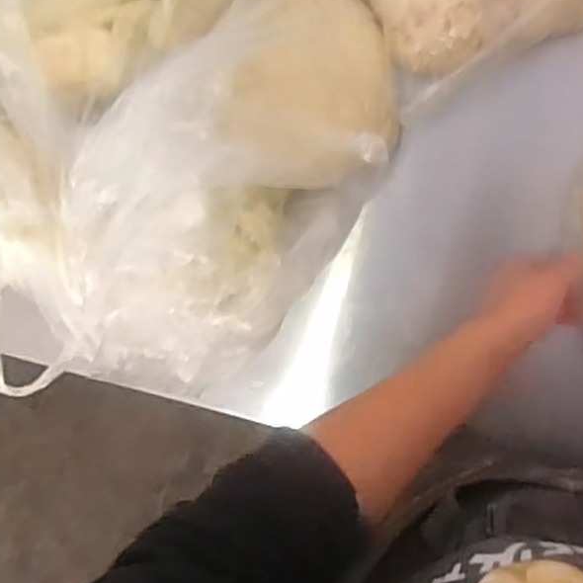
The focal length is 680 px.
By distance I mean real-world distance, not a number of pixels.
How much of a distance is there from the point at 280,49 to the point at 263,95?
0.206 ft

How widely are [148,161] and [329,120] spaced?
0.551ft

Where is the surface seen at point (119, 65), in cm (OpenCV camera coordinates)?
(-15.5, -21.1, 65.4)

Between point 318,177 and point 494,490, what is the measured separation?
0.983 feet

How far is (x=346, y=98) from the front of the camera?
61.2cm

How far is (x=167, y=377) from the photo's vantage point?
0.601 m

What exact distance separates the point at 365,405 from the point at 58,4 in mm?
443

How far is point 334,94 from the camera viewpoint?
61.1 centimetres

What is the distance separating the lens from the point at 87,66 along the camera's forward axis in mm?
649

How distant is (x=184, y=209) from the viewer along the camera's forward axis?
0.570 m

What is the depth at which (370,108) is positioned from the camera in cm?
61.9

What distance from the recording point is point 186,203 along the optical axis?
56.9cm

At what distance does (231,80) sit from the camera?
1.950ft

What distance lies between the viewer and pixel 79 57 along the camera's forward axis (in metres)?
0.647

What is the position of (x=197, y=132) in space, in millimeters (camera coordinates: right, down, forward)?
(-69, -122, 532)

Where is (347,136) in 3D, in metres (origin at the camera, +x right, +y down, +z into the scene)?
(0.050, -0.142, 0.618)
